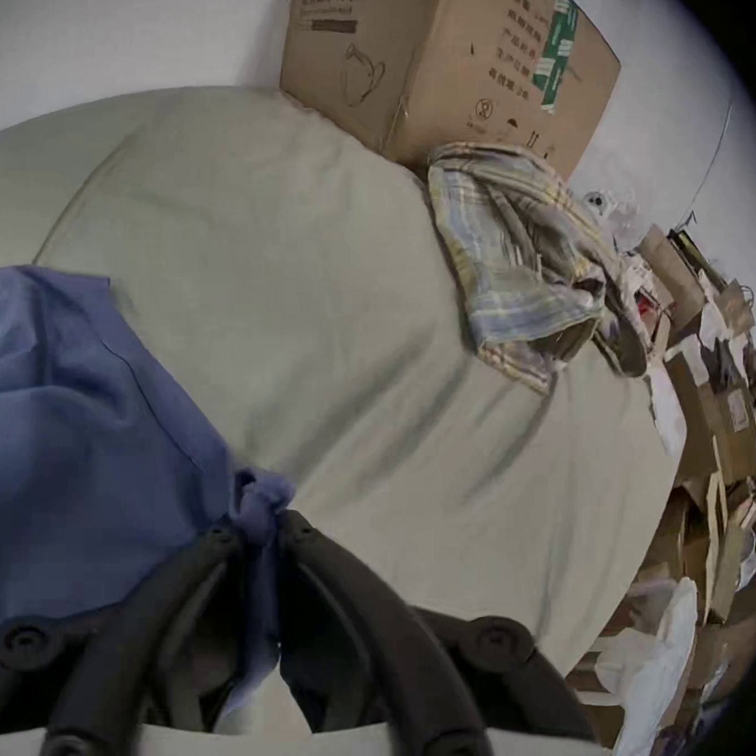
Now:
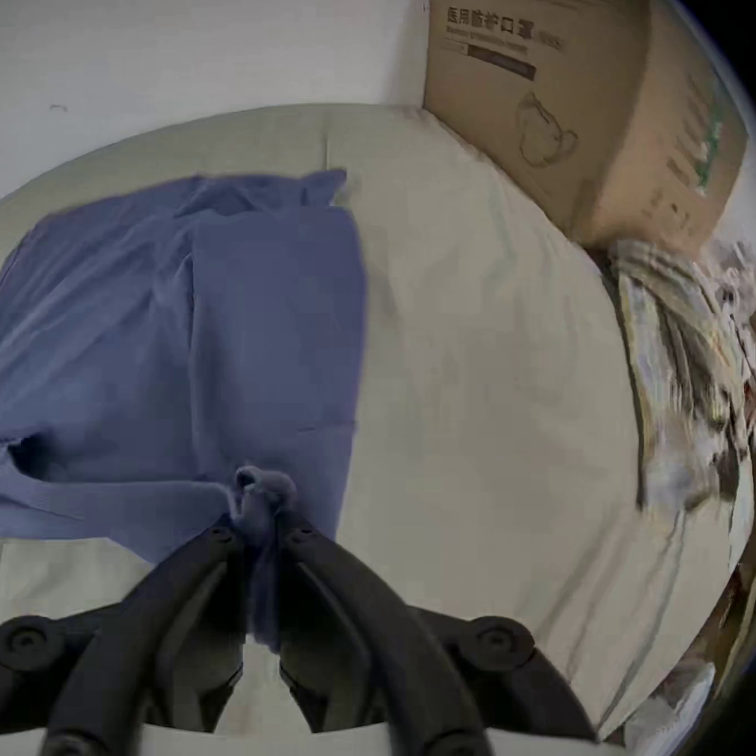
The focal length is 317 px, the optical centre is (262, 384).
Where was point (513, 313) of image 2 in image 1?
[266, 189]
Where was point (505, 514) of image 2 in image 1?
[212, 321]
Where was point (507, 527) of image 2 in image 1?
[213, 332]
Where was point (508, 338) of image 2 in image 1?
[250, 202]
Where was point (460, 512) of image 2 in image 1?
[150, 318]
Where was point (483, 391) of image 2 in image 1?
[203, 234]
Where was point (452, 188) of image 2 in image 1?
[252, 129]
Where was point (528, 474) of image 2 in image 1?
[249, 289]
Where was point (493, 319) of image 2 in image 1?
[238, 193]
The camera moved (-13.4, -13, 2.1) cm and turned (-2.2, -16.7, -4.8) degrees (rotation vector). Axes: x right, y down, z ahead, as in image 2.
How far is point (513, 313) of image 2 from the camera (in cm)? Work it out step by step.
In image 1: (266, 189)
Lens distortion: too large to triangulate
Estimated depth ≈ 22.7 cm
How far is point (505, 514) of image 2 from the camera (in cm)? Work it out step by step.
In image 1: (212, 321)
Lens distortion: too large to triangulate
Estimated depth ≈ 15.8 cm
